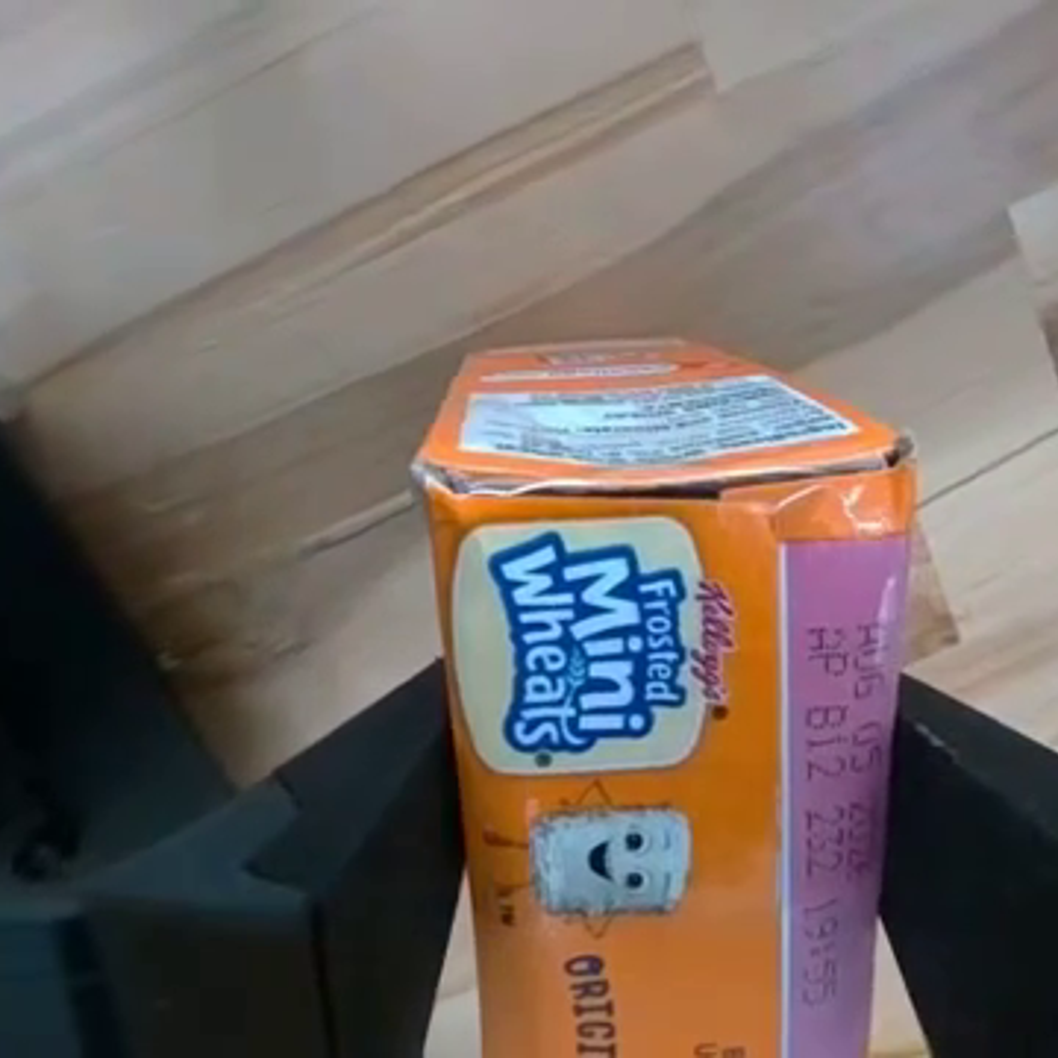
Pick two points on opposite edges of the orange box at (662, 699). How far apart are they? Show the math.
Physical size ≈ 3.8 cm
Opposite edges: (454, 699), (891, 699)
Size in pixels = 891 - 454 = 437 px
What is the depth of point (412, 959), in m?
0.079
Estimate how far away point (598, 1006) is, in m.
0.087
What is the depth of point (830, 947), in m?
0.088
